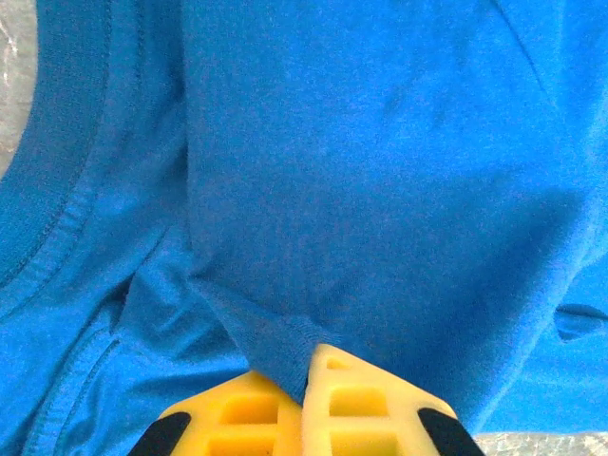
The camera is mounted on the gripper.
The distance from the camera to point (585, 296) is 19.9 centimeters.
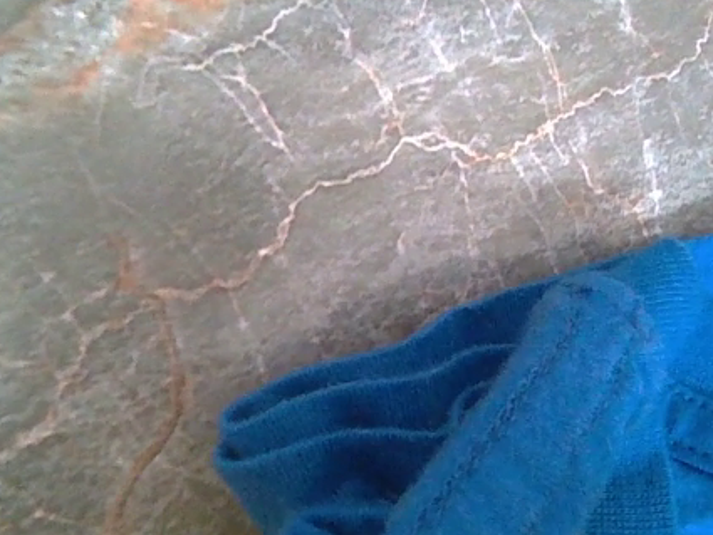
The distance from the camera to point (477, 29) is 9.1 centimeters.
